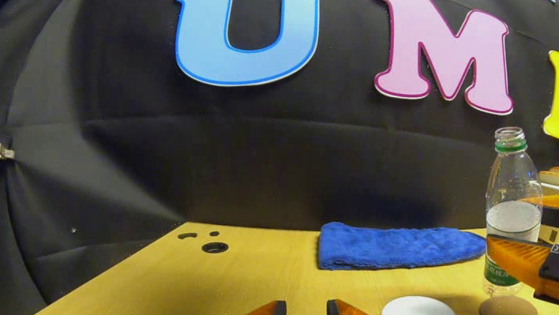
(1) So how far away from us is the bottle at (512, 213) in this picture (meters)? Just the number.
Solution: 0.139
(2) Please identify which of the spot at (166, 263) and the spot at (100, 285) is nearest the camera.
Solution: spot at (100, 285)
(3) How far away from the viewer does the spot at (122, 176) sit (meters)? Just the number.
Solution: 0.533
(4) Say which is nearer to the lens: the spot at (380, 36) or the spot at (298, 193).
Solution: spot at (380, 36)
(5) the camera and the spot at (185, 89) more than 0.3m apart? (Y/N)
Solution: Y
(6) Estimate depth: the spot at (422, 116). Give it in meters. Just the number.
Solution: 0.422
